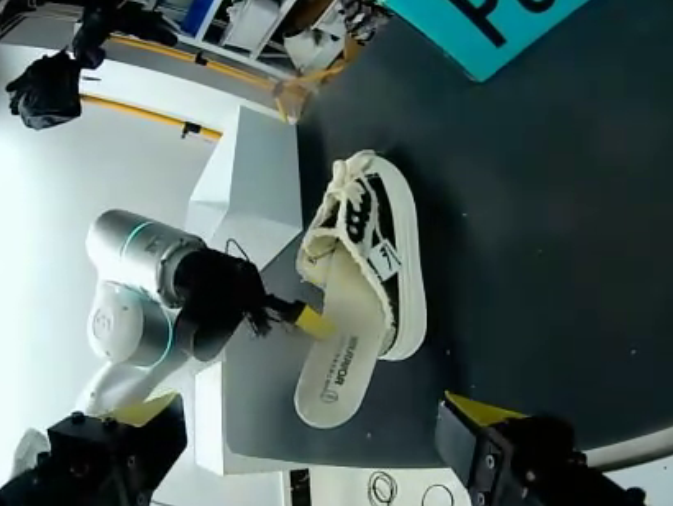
please estimate depth for the insole at <338, 370>
0.303 metres

What's the distance from my viewpoint to the spot at pixel <266, 153>?
0.652 metres

Which sits closer to the camera, the spot at pixel <391, 495> or the shoe at <371, 257>, in this frame?
the shoe at <371, 257>

nearer the camera? the spot at pixel <279, 436> or the spot at pixel <69, 408>
the spot at pixel <279, 436>

